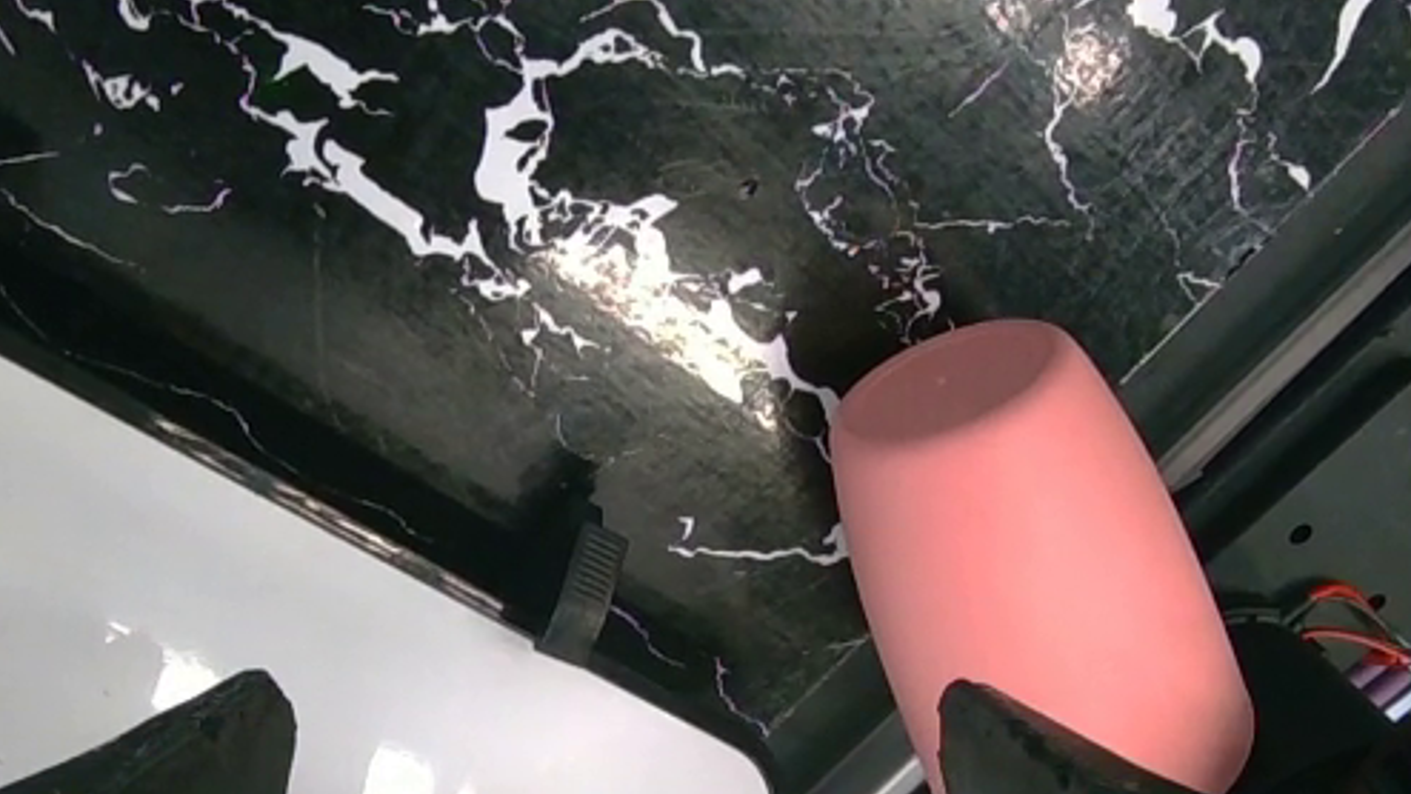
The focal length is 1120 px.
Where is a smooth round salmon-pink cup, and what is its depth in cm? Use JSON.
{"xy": [1021, 552], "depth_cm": 21.4}
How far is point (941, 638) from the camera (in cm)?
23.1
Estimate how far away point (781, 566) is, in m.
0.288
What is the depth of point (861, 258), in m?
0.248
